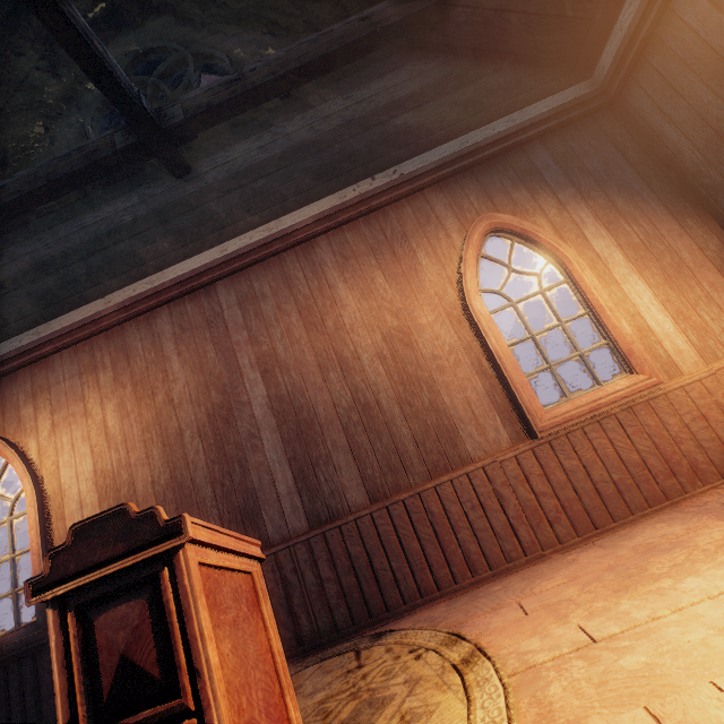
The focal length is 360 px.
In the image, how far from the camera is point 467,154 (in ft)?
13.3

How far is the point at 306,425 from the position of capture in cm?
359

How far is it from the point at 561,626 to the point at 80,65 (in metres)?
5.78

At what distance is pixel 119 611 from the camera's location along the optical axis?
1.37 m

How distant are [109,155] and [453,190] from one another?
4039mm

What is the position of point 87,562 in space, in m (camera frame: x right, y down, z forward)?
(-1.07, 0.78, 1.41)

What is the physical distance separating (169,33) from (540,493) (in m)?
8.04

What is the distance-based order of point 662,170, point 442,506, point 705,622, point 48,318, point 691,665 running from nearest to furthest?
point 691,665 < point 705,622 < point 442,506 < point 662,170 < point 48,318

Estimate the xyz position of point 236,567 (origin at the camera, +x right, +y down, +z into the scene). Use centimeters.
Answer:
(-58, 95, 167)

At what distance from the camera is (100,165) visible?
4328 mm

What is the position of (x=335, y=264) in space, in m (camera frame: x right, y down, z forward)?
(-0.30, -1.09, 4.02)

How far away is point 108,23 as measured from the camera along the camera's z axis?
5.59 metres

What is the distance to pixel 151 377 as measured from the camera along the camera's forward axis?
13.1 ft

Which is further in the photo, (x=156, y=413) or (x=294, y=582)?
(x=156, y=413)

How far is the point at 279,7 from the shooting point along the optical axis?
16.1 feet

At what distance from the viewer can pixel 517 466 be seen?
3166mm

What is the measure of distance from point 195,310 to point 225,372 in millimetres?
875

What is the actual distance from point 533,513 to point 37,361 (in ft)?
18.2

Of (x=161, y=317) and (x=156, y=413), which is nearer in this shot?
(x=156, y=413)

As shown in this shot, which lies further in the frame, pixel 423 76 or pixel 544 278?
pixel 544 278

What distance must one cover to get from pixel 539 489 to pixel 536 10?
16.2 ft

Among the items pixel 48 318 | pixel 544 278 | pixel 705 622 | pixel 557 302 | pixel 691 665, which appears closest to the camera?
pixel 691 665

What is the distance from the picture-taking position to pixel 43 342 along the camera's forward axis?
13.9 feet
